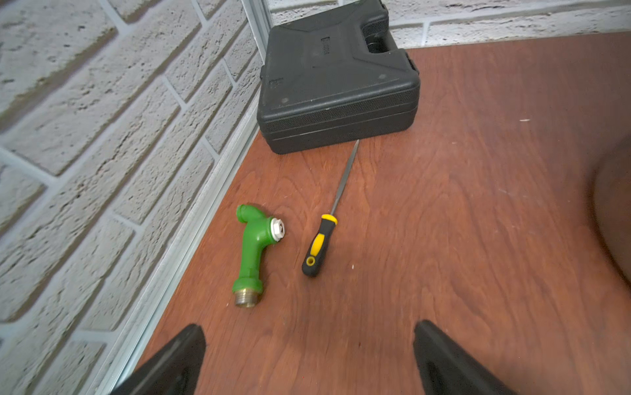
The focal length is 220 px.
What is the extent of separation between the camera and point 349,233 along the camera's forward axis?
0.231m

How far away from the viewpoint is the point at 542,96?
0.267m

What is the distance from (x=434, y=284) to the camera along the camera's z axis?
0.191 m

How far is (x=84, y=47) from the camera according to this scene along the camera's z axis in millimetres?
209

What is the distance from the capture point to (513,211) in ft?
0.679

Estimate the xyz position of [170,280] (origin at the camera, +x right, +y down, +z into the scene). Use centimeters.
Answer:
(-17.5, 9.1, 27.7)

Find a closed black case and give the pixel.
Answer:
(337, 78)

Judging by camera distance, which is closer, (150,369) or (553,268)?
(150,369)

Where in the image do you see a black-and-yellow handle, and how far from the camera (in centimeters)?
[320, 245], 21.8 centimeters

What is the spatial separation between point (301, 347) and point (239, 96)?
1.322ft

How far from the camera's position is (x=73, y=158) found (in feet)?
0.695

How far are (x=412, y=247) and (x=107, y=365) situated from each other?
0.373m

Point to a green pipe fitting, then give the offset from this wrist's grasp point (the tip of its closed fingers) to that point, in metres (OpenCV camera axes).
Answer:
(254, 246), offset (-0.058, -0.009, 0.132)

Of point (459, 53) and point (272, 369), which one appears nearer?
point (272, 369)

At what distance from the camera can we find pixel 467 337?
168 millimetres

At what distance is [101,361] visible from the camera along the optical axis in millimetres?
257

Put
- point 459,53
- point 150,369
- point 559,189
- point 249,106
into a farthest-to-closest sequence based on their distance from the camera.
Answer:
point 249,106 → point 459,53 → point 559,189 → point 150,369

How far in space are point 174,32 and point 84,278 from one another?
0.965ft

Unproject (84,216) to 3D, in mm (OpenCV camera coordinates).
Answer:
(-232, 13, 226)

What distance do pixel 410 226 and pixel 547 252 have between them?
0.106m
